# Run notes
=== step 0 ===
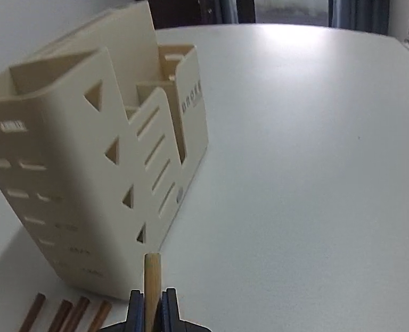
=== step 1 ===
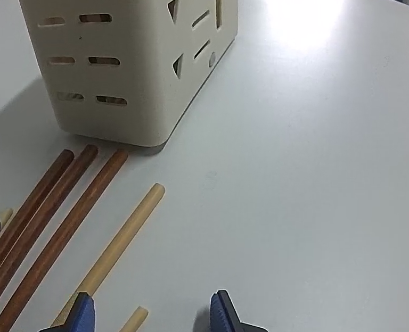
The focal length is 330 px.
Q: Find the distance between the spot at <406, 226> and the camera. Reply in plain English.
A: In camera coordinates, the spot at <406, 226> has a depth of 14.8 centimetres.
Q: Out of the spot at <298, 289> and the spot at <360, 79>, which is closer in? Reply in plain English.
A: In this photo, of the spot at <298, 289> and the spot at <360, 79>, the one closer to the camera is the spot at <298, 289>.
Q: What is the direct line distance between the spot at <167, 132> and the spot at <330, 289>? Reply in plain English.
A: The distance of the spot at <167, 132> from the spot at <330, 289> is about 11.4 centimetres.
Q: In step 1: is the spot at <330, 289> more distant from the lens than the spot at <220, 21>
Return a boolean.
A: false
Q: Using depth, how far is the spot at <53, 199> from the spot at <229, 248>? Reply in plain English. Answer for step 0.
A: The direct distance between the spot at <53, 199> and the spot at <229, 248> works out to 13.7 centimetres.
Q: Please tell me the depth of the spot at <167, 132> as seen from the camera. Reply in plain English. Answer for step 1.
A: By my estimate, the spot at <167, 132> is 17.8 centimetres from the camera.
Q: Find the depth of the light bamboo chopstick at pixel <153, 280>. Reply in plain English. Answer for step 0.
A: The light bamboo chopstick at pixel <153, 280> sits 11.8 centimetres from the camera.
